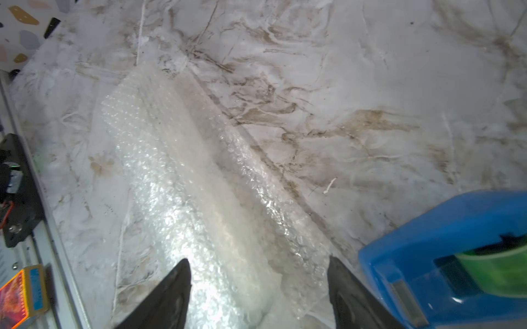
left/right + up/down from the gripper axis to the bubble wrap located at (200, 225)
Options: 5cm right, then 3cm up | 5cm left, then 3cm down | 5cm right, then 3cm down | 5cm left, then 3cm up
5cm left, then 3cm down
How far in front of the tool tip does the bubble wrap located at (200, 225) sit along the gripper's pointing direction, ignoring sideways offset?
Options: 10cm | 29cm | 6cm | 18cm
6cm
